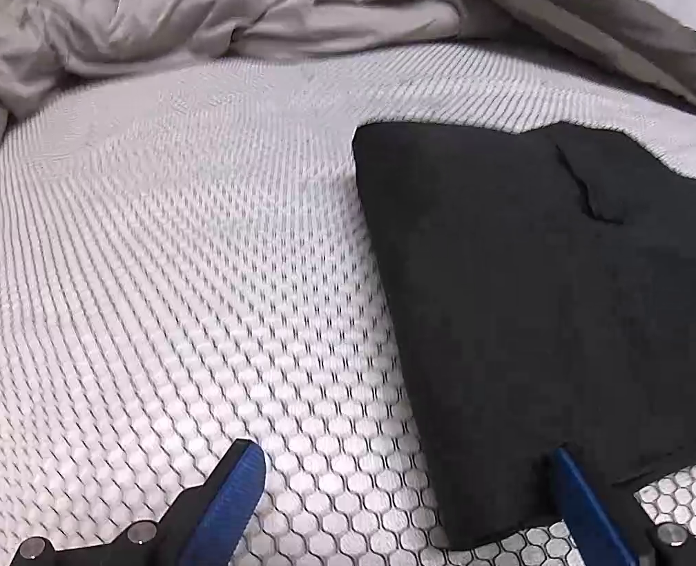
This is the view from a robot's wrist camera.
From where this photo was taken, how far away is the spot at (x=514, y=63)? 0.598 meters.
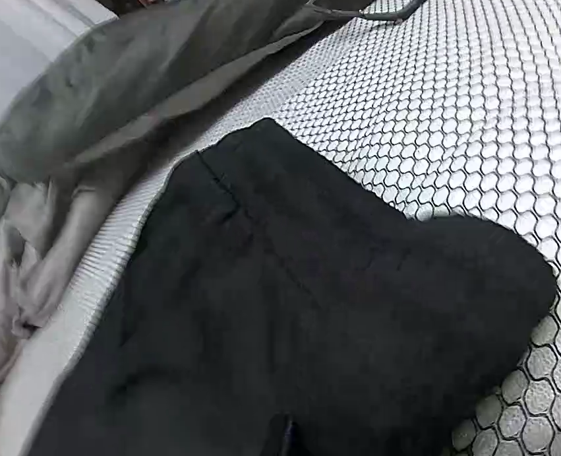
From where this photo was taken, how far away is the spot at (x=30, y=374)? 0.707 meters.
